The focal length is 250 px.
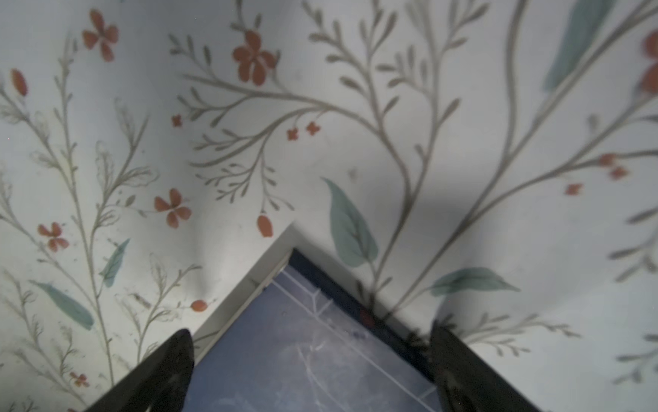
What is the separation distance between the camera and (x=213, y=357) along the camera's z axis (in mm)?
101

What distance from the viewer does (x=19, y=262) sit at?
0.362 feet

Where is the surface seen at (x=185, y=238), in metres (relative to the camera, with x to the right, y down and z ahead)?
(-0.056, 0.012, 0.096)

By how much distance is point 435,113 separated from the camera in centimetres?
7.3

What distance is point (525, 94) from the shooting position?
0.069 metres

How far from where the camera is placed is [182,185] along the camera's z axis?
8.8cm

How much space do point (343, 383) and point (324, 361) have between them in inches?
0.47

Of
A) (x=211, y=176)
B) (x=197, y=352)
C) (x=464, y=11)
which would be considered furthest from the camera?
(x=197, y=352)

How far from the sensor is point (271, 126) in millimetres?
78

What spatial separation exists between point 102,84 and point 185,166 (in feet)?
0.117

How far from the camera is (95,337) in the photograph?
0.401ft

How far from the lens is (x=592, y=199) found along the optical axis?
0.077m

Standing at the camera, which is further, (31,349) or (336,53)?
(31,349)

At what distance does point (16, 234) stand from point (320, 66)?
149 mm

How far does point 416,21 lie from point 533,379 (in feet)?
0.404

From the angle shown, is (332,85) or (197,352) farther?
(197,352)

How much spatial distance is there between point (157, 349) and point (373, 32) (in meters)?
0.107

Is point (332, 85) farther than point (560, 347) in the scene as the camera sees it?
No

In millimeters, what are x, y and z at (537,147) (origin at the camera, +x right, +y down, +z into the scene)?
(57, -15, 73)

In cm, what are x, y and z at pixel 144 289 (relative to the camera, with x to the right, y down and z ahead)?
(-8.1, 3.4, 10.7)

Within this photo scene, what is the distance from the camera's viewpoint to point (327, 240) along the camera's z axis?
90 mm

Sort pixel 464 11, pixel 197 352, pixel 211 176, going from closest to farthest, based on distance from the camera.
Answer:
pixel 464 11 < pixel 211 176 < pixel 197 352

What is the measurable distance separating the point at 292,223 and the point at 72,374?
160 millimetres
